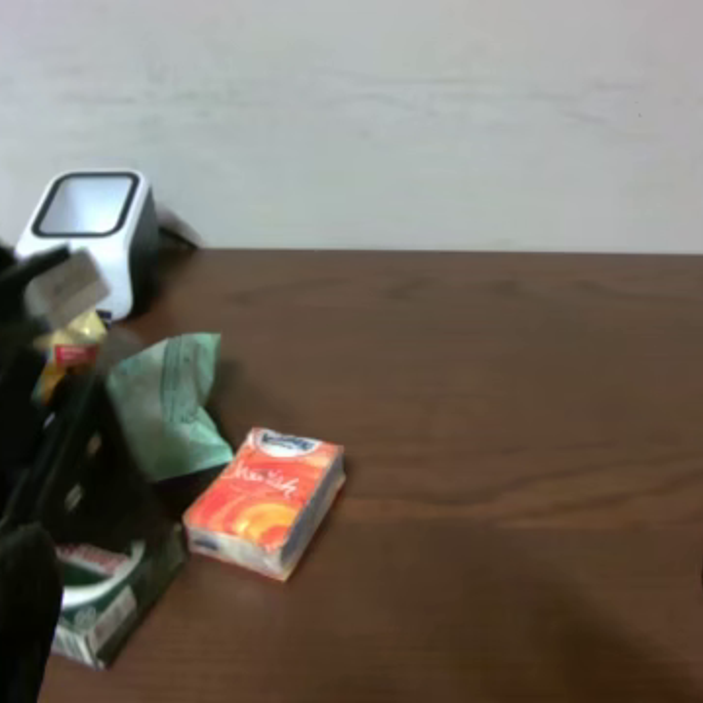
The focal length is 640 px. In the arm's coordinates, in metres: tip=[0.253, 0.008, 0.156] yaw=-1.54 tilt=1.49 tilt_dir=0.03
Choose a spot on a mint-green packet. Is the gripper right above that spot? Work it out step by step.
Mint-green packet: pixel (163, 379)
Where the gripper would land: below the picture
Gap right in the picture ≈ -0.124 m
Gap up in the picture ≈ 0.243 m
Picture right, in the arm's axes = (cos(yaw), sin(yaw)) = (cos(-1.54), sin(-1.54)) = (0.031, -1.000)
Picture up, in the arm's axes = (-sin(yaw), cos(yaw)) = (1.000, 0.031)
Move = gap right · picture right + gap up · picture up = -0.124 · (0.031, -1.000) + 0.243 · (1.000, 0.031) = (0.239, 0.132) m
New position = tip + move = (0.253, 0.008) + (0.239, 0.132) = (0.492, 0.140) m
Distance to move = √(0.239² + 0.132²) = 0.273 m
Lined up (within 0.02 m)? 0.273 ≥ 0.02, so no
